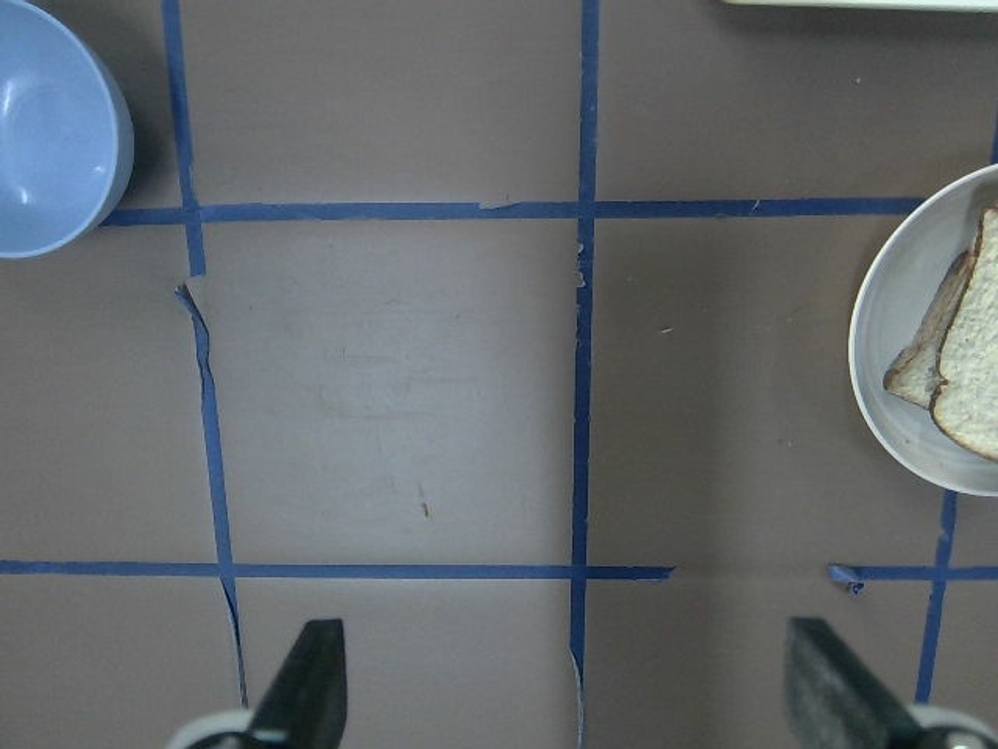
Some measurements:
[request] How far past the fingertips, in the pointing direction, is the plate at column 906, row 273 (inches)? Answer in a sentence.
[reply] To be level with the plate at column 906, row 273, the gripper must still advance 11.4 in.
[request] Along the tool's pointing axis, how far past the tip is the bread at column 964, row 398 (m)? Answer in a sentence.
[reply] In the gripper's forward direction, the gap from the tips to the bread at column 964, row 398 measures 0.278 m.
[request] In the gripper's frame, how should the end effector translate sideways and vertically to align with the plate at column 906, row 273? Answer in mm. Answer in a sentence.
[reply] Aligning the claw with the plate at column 906, row 273 in the gripper frame takes 230 mm to the right and 88 mm up.
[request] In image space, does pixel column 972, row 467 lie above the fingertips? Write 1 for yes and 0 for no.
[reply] 1.
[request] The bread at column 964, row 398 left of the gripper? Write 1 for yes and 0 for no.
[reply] 0
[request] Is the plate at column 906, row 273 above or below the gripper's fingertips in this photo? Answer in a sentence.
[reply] In the photo, the plate at column 906, row 273 is above the gripper's fingertips.
